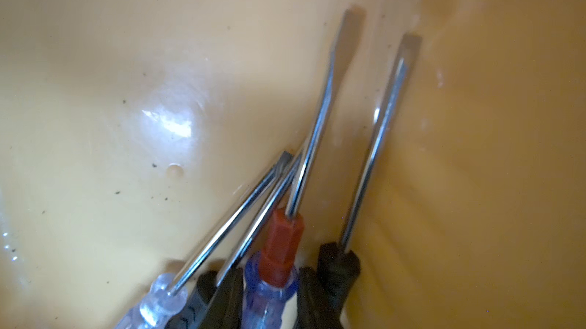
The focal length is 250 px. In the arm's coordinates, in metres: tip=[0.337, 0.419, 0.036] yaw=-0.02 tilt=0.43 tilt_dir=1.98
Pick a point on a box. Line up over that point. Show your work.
Box: at (77, 91)
Going straight down, the gripper lands at: (263, 280)
Offset right in the image: about -0.061 m
Offset up in the image: about 0.067 m
Image right, in the arm's axes = (cos(yaw), sin(yaw)) = (cos(-0.02), sin(-0.02)) = (1.000, -0.020)
Image up, in the arm's axes = (-sin(yaw), cos(yaw)) = (0.020, 1.000)
Move = offset right * image right + offset up * image up = -0.061 * (1.000, -0.020) + 0.067 * (0.020, 1.000) = (-0.060, 0.068) m
Target = tip + move = (0.337, 0.419) + (-0.060, 0.068) = (0.277, 0.487) m
Distance to move = sqrt((-0.060)^2 + 0.068^2) = 0.091 m
Lined up to begin with (within 0.02 m)? 0.091 >= 0.02, so no
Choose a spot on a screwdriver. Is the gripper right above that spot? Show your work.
Screwdriver: at (280, 242)
Going straight down, the gripper lands at: (263, 280)
Offset right in the image: about 0.008 m
Offset up in the image: about 0.016 m
Image right, in the arm's axes = (cos(yaw), sin(yaw)) = (cos(-0.02), sin(-0.02)) = (1.000, -0.020)
Image up, in the arm's axes = (-sin(yaw), cos(yaw)) = (0.020, 1.000)
Move = offset right * image right + offset up * image up = 0.008 * (1.000, -0.020) + 0.016 * (0.020, 1.000) = (0.008, 0.016) m
Target = tip + move = (0.337, 0.419) + (0.008, 0.016) = (0.345, 0.435) m
Distance to move = sqrt(0.008^2 + 0.016^2) = 0.018 m
Lined up (within 0.02 m)? 0.018 < 0.02, so yes
